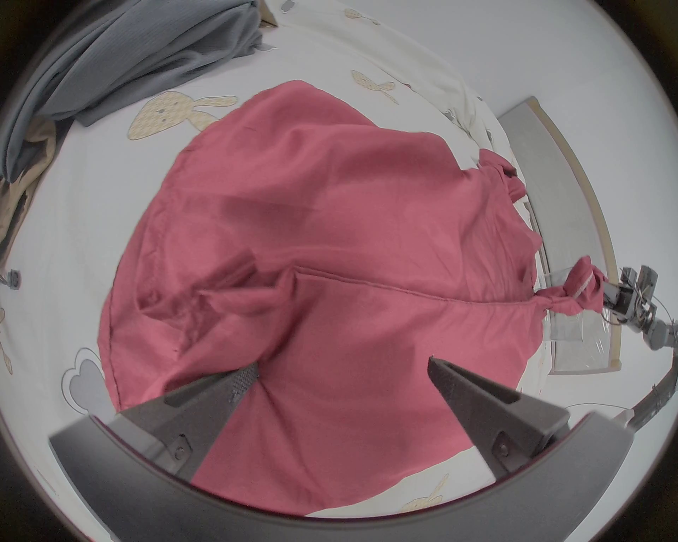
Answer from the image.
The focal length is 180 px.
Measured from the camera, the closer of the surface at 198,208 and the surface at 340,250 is the surface at 198,208.
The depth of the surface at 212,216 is 7.1 centimeters.
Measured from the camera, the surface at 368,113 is 16.3 centimeters away.
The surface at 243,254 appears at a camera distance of 7.4 centimeters.
